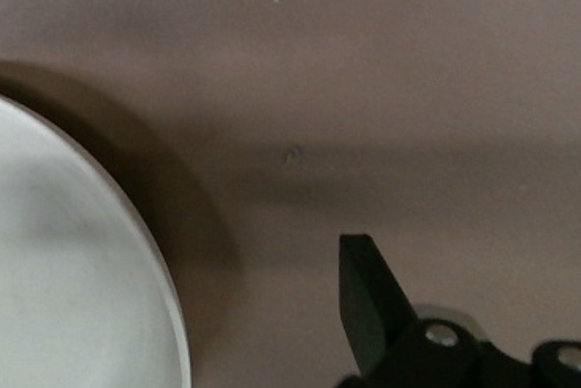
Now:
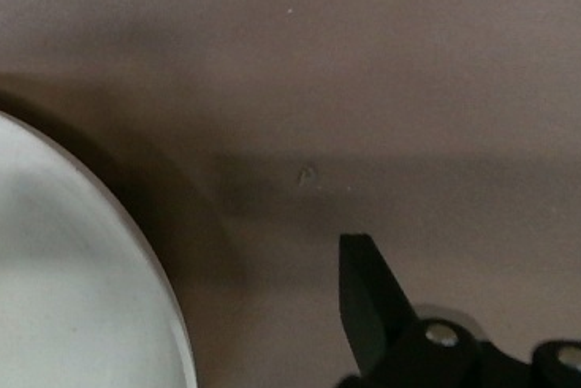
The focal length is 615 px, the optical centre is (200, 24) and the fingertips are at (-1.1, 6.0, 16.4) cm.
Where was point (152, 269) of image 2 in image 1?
[149, 249]
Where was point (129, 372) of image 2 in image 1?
[125, 343]
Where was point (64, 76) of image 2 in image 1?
[63, 63]
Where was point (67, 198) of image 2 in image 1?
[68, 181]
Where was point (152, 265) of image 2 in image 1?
[149, 246]
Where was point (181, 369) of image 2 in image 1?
[174, 343]
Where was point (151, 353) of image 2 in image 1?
[146, 326]
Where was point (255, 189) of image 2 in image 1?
[248, 172]
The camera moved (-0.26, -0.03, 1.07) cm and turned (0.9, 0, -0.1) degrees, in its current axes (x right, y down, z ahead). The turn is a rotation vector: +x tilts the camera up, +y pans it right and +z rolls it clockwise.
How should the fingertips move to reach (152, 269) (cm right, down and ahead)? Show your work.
In image 1: (149, 249)
Lens distortion: small
Corrected for the turn = (149, 249) rotated by (-0.9, 0, 0.1) degrees = (148, 260)
Disparity in y = 260 − 269 = -9 px, too small to triangulate
Depth by eye ≈ 19.1 cm
Right of the camera = (x − centre x) × depth / focal length = (152 − 200) × 19.1 / 615 = -1.5 cm
Down from the camera = (y − centre y) × depth / focal length = (269 − 24) × 19.1 / 615 = 7.6 cm
From the fingertips = (right, down, depth) − fingertips = (-1.5, 7.6, 19.1) − (-1.1, 6.0, 16.4) = (-0.4, 1.6, 2.7) cm
Would closing now pinch that exact spot? no
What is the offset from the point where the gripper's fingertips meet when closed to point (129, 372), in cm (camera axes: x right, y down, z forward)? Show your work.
In image 1: (125, 343)
Lens distortion: small
Corrected for the turn = (125, 343) rotated by (-0.9, 0, 0.1) degrees = (124, 355)
Disparity in y = 355 − 372 = -17 px
Pixels from centre = 355 − 24 = 331 px
Depth = (focal length × move down − pixels from centre × move ahead) / disparity = (615 × (-0.03) − 331 × 1.07) / (-17) = (-18.45 − 354.17) / (-17) = -372.62 / (-17) = 21.9 cm
Right of the camera = (x − centre x) × depth / focal length = (129 − 200) × 21.9 / 615 = -2.5 cm
Down from the camera = (y − centre y) × depth / focal length = (372 − 24) × 21.9 / 615 = 12.4 cm
From the fingertips = (right, down, depth) − fingertips = (-2.5, 12.4, 21.9) − (-1.1, 6.0, 16.4) = (-1.4, 6.4, 5.5) cm
Would closing now pinch that exact spot? no
